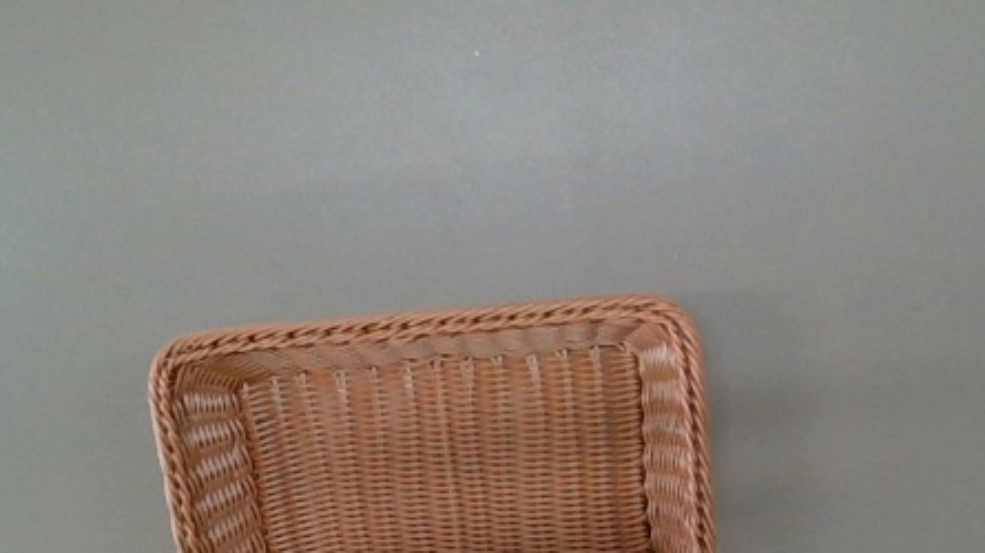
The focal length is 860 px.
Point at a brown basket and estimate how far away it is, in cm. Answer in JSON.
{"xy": [434, 494], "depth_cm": 59.7}
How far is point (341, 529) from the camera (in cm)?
60.4
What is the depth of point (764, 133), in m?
0.543
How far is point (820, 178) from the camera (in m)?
0.548
